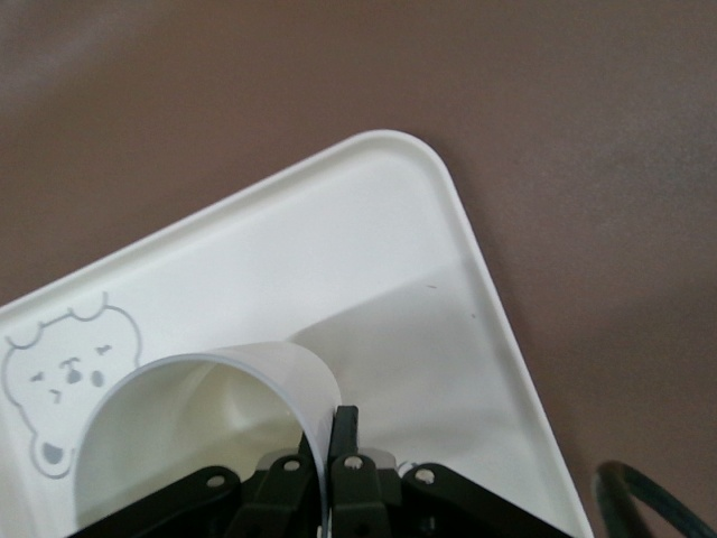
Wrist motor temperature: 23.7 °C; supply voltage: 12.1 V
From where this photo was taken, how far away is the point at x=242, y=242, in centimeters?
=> 22.4 centimetres.
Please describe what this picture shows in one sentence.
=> A black robotic gripper is positioned at the rim of a white cup lying on its side on a white tray decorated with a cartoon animal, with a brown surface beneath.
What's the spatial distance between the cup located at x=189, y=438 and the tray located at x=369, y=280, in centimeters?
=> 10.4 centimetres.
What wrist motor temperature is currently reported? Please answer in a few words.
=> 23.7 °C
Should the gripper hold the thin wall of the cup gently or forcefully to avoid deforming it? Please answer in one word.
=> Gently
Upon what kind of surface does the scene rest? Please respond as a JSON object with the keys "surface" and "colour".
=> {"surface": "smooth, flat surface", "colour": "brown"}
